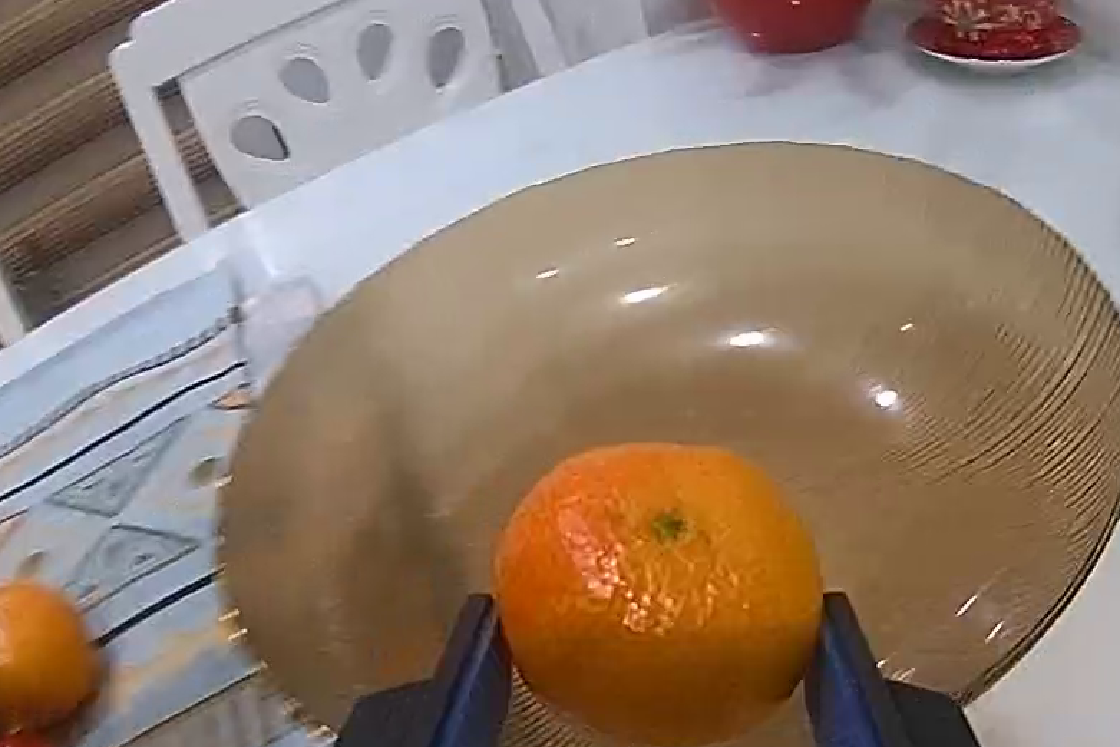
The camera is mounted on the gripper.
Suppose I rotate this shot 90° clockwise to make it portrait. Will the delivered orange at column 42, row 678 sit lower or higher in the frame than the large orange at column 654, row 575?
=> higher
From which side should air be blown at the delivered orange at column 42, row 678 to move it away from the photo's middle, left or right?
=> right
